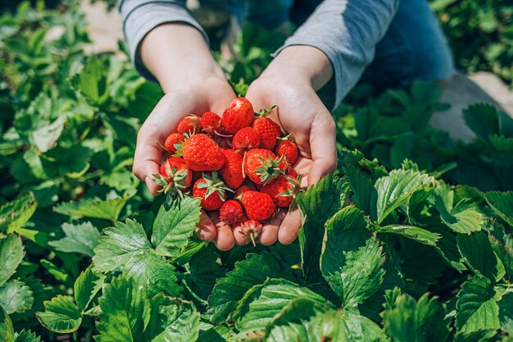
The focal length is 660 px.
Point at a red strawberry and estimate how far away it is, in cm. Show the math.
Location: (266, 129)
Opposite edges: (263, 111), (270, 148)
Size in pixels = √((270 − 263)² + (148 − 111)²) = 38 px
True size ≈ 3.5 cm
Distance from the camera = focal length × true size / size in pixels = 660 × 3.5 / 38 = 60.8 cm
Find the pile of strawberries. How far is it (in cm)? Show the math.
Location: (232, 165)
Opposite edges: (166, 139), (299, 191)
Size in pixels = √((299 − 166)² + (191 − 139)²) = 143 px
True size ≈ 12.6 cm
Distance from the camera = focal length × true size / size in pixels = 660 × 12.6 / 143 = 58.2 cm
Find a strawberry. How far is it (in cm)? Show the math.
Location: (202, 153)
Opposite edges: (183, 143), (223, 164)
Size in pixels = √((223 − 183)² + (164 − 143)²) = 45 px
True size ≈ 3.8 cm
Distance from the camera = focal length × true size / size in pixels = 660 × 3.8 / 45 = 55.7 cm
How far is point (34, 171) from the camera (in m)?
0.703
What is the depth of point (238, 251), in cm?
58.8
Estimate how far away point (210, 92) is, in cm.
64.3
